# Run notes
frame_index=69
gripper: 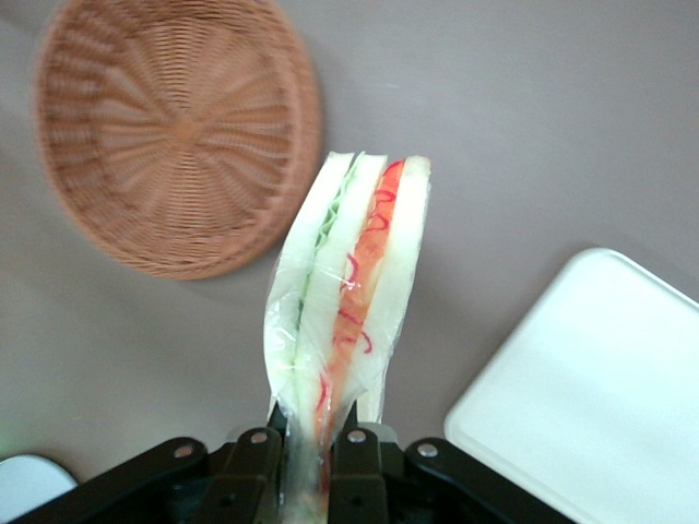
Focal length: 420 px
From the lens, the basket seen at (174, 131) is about 0.439 m away.
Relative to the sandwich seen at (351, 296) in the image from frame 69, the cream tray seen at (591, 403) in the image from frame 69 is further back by 0.288 m.
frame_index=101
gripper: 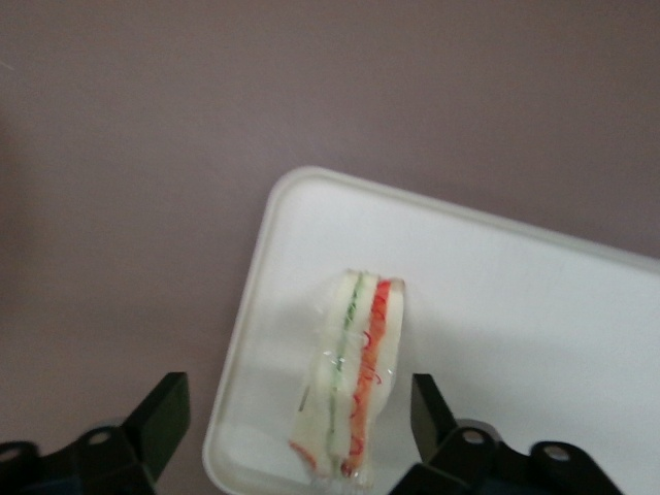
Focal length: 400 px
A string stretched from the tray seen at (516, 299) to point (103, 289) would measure 0.335 m.
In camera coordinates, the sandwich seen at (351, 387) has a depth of 0.250 m.
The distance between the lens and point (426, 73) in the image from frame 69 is 0.402 m.
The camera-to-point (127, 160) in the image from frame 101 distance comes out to 0.325 m.
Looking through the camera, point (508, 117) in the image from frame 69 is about 0.398 m away.
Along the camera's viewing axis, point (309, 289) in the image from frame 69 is 0.152 m out.
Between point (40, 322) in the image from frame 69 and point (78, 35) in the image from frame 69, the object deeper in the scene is point (40, 322) in the image from frame 69.
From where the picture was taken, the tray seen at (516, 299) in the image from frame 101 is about 0.315 m away.
